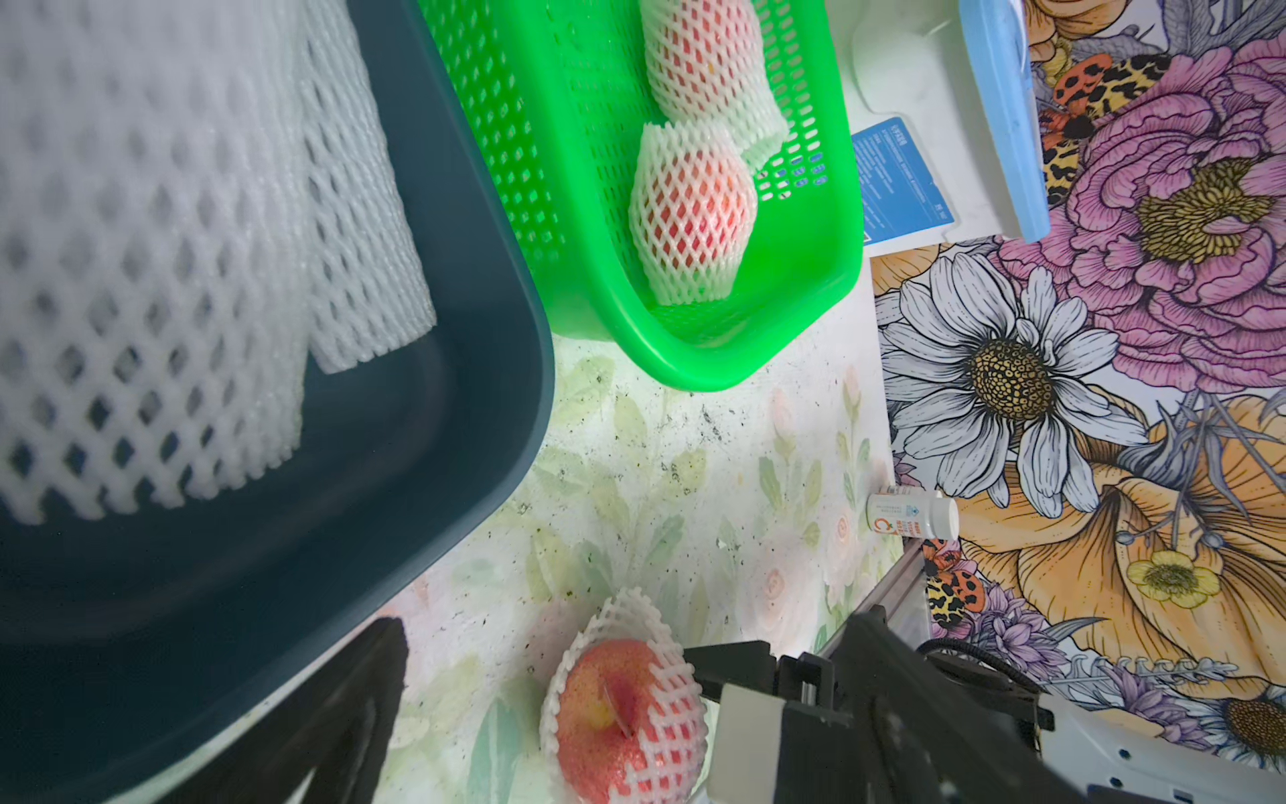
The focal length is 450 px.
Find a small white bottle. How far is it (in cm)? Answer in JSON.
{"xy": [908, 512], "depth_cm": 49.8}
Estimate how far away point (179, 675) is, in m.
0.10
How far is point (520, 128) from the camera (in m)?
0.14
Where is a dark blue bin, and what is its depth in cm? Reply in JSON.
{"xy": [163, 612], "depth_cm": 13.0}
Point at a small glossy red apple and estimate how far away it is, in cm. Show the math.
Location: (609, 696)
Opposite edges: (557, 719), (649, 723)
Apparent size = √((649 - 557)² + (723 - 719)²) = 92 px
Physical size ≈ 3.8 cm
Depth = focal length × physical size / apparent size = 450 × 3.8 / 92 = 18.6 cm
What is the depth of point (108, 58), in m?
0.08
